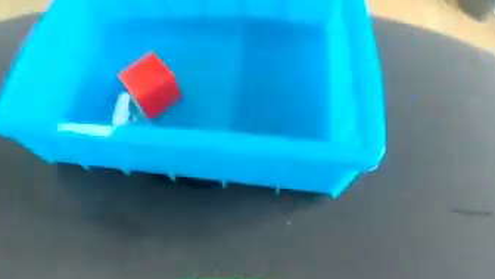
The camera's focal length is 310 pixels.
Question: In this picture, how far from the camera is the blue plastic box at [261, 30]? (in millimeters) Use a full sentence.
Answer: The blue plastic box at [261, 30] has a depth from the camera of 245mm.

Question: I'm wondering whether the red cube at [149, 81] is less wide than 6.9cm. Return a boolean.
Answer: true

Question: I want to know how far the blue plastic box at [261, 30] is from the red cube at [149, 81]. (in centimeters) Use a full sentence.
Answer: A straight line from the blue plastic box at [261, 30] to the red cube at [149, 81] would be 11.2cm long.

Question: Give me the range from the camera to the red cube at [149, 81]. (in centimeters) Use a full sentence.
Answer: The distance between the lens and the red cube at [149, 81] is 19.9cm.

